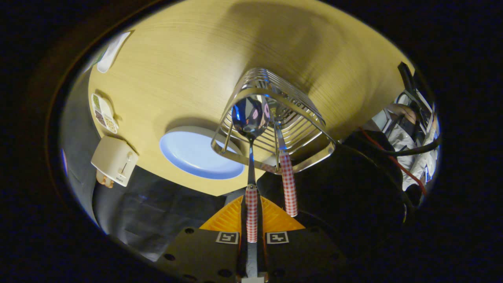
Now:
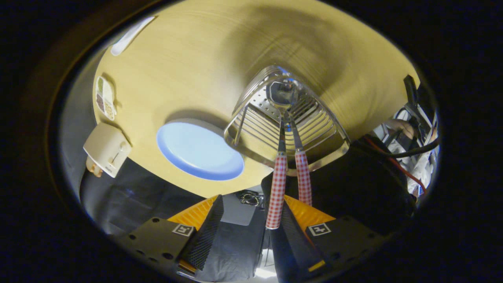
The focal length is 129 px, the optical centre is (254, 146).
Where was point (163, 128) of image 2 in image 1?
[165, 137]
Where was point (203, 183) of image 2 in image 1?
[210, 183]
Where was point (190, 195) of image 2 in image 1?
[200, 194]
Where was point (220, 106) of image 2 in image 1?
[214, 112]
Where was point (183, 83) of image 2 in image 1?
[175, 94]
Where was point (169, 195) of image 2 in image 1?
[181, 196]
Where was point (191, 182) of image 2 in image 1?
[200, 183]
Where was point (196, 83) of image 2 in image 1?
[188, 93]
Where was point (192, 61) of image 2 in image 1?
[179, 72]
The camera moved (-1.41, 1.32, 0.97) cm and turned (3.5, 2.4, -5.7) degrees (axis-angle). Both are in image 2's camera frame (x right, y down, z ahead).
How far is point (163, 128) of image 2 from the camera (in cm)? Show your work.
Match in image 1: (165, 137)
Lens distortion: too large to triangulate
Estimated depth ~ 21.7 cm
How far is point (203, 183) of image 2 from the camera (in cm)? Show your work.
Match in image 1: (210, 183)
Lens distortion: too large to triangulate
Estimated depth ~ 44.2 cm
